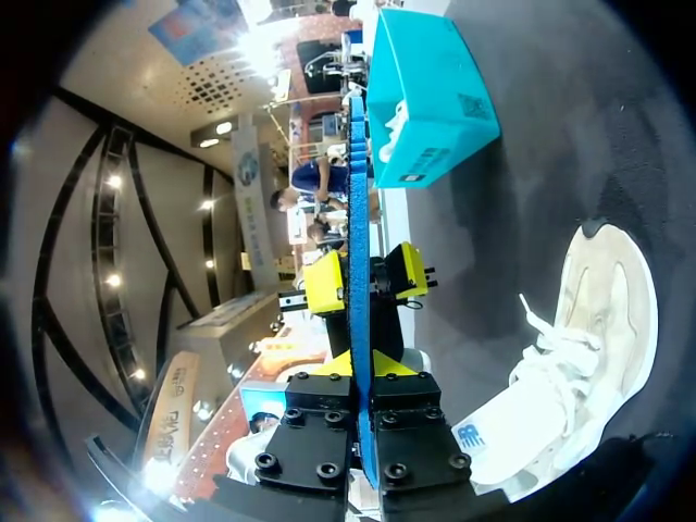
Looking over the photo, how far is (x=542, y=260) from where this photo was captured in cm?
21.4

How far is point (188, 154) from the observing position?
460.5 centimetres

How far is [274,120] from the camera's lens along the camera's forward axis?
5.01m

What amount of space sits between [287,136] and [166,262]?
4769 millimetres

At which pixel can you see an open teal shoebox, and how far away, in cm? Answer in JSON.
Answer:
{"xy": [429, 99], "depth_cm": 22.7}

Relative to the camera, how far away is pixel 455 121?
236 millimetres

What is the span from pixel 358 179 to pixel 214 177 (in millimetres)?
7957

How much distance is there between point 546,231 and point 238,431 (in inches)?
155.43

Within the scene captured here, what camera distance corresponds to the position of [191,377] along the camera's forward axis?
3415 millimetres

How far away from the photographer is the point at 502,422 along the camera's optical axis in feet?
0.34

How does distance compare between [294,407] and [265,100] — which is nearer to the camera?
[294,407]

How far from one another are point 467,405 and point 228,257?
780.6cm

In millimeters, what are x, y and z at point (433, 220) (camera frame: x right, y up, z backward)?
(184, 126, -577)

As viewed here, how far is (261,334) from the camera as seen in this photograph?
5.58 metres

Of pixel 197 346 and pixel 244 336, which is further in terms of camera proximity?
pixel 244 336

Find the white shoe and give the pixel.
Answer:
(567, 369)

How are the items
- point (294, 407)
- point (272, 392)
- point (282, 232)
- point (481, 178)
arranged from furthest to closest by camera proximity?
1. point (282, 232)
2. point (272, 392)
3. point (481, 178)
4. point (294, 407)

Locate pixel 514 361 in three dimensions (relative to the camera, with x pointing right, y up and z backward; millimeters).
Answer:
(225, -140, -266)

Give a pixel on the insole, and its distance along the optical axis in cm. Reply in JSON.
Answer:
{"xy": [359, 218], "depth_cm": 8.4}

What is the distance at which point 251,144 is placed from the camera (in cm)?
518.3
